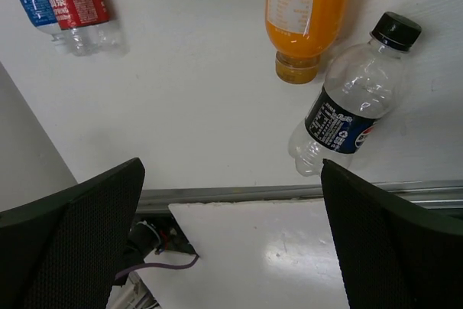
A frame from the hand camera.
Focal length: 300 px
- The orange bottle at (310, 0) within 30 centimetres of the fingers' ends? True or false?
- True.
